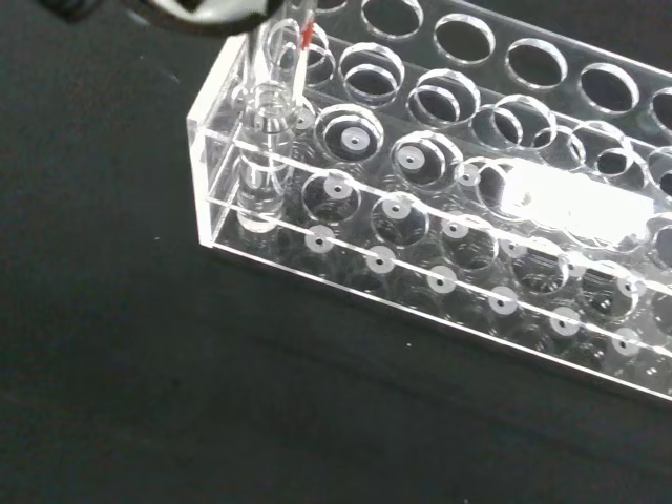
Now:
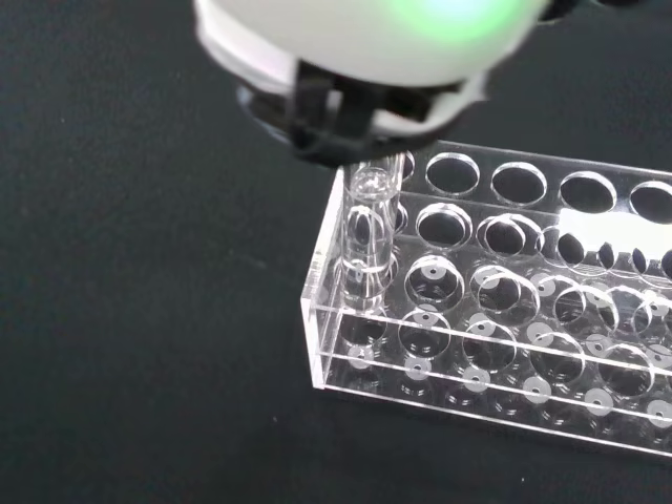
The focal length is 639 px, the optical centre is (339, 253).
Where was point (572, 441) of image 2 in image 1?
[472, 337]
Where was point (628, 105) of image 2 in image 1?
[597, 10]
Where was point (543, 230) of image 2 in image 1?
[481, 94]
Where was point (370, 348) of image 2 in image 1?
[269, 202]
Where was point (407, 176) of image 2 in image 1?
[338, 7]
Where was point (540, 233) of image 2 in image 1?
[477, 98]
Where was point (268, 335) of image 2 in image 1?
[162, 183]
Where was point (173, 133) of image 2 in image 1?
out of view
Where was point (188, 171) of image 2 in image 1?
out of view
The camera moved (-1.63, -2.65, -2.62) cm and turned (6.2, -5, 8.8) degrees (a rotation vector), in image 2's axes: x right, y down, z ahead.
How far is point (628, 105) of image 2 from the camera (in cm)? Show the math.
Same point in image 1: (597, 10)
Lens distortion: small
Corrected for the turn = (597, 10) rotated by (-6.2, 5, -8.8) degrees = (617, 39)
Disparity in y = 39 − 105 = -66 px
Pixels from centre = 39 − 253 = -214 px
Depth = (focal length × move down − pixels from centre × move ahead) / disparity = (639 × (-2.65) − (-214) × (-2.62)) / (-66) = (-1693.35 − 560.68) / (-66) = -2254.03 / (-66) = 34.2 cm
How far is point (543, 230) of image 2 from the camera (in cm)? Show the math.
Same point in image 1: (481, 94)
Lens distortion: small
Corrected for the turn = (481, 94) rotated by (-6.2, 5, -8.8) degrees = (516, 139)
Disparity in y = 139 − 230 = -91 px
Pixels from centre = 139 − 253 = -114 px
Depth = (focal length × move down − pixels from centre × move ahead) / disparity = (639 × (-2.65) − (-114) × (-2.62)) / (-91) = (-1693.35 − 298.68) / (-91) = -1992.03 / (-91) = 21.9 cm
